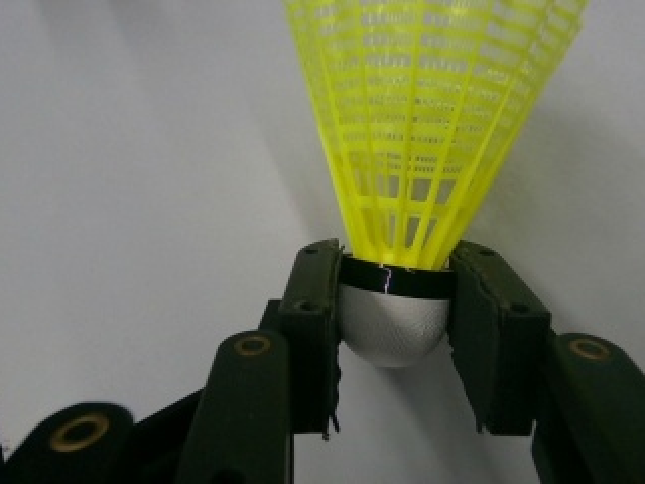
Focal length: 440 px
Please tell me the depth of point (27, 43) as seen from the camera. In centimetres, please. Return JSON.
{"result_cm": 19.4}
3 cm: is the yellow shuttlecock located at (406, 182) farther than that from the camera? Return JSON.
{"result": true}
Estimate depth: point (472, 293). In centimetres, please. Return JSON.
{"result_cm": 7.6}
